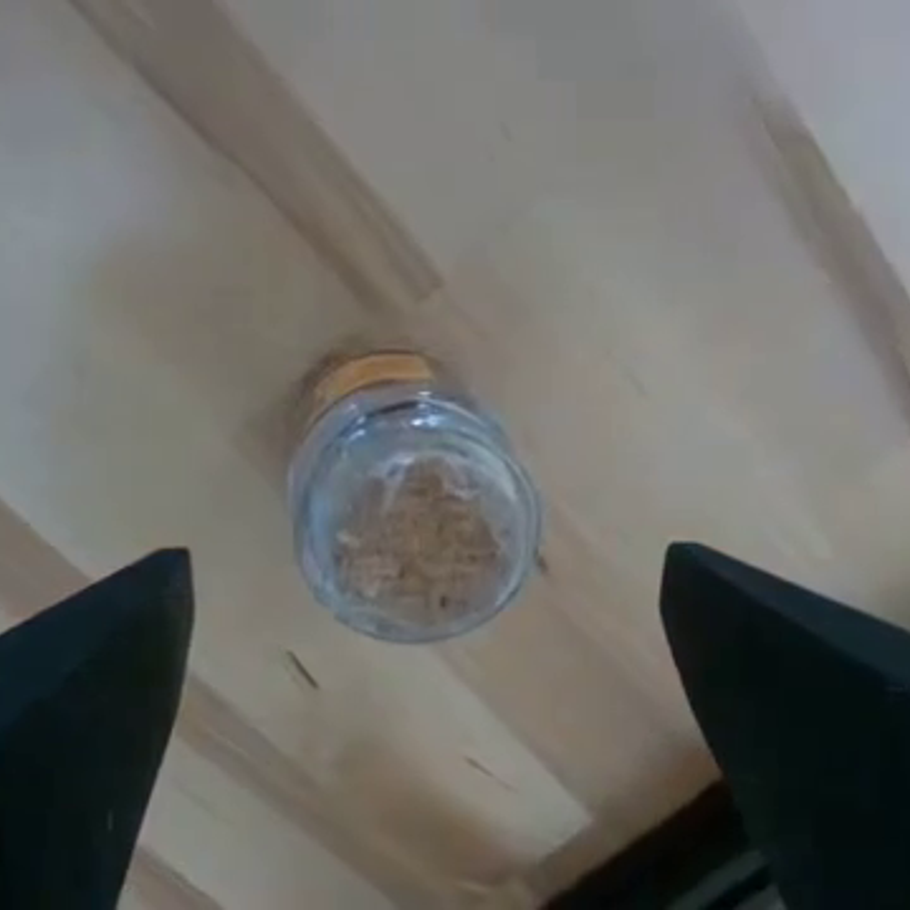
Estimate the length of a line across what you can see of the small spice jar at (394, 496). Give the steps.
True span ≈ 3.8 cm
Edge pixels: (289, 496), (537, 496)
Apparent span = 537 - 289 = 248 px
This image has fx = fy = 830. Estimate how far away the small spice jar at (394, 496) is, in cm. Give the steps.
Depth = focal length · true span / apparent span = 830 · 3.8 / 248 = 12.7 cm
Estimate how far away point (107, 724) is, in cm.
7.9
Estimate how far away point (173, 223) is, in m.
0.162
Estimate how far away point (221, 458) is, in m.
0.176
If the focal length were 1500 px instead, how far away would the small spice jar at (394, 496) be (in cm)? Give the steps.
Depth = focal length · true span / apparent span = 1500 · 3.8 / 248 = 23.0 cm
